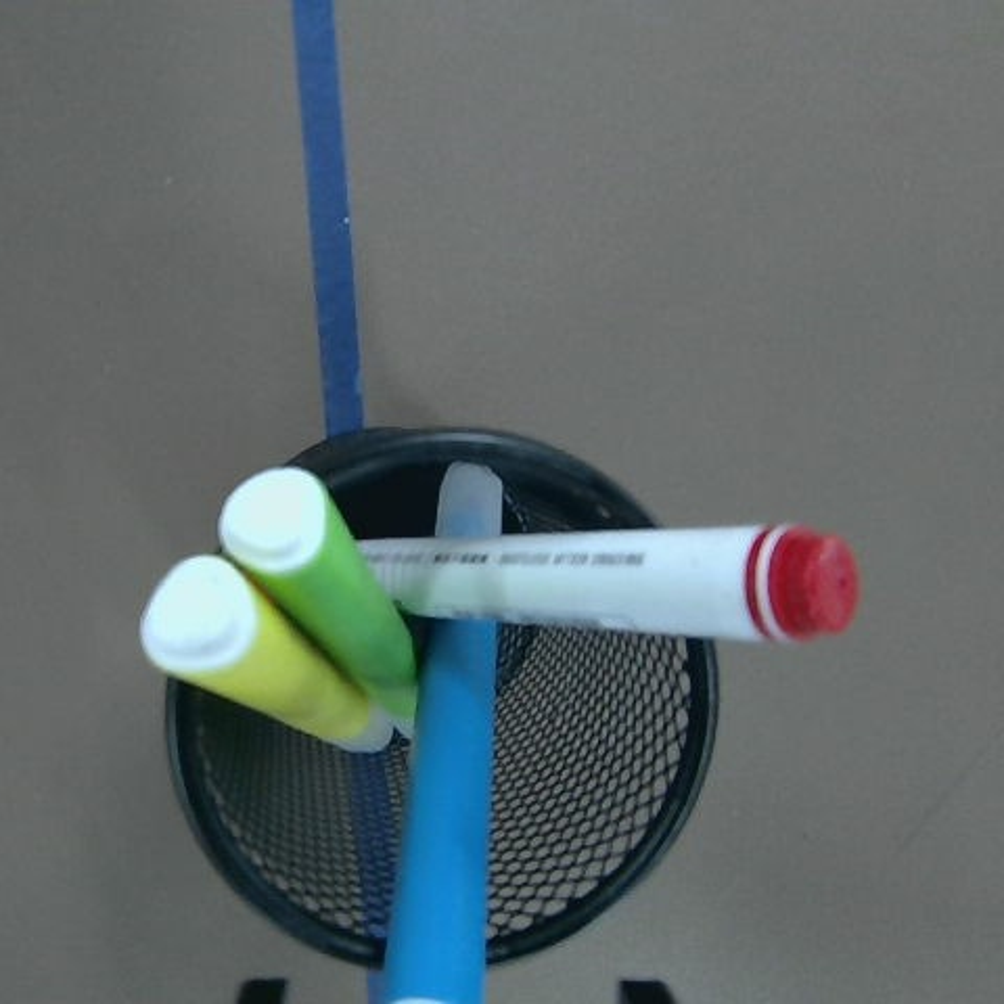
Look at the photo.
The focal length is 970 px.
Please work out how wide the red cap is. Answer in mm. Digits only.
12

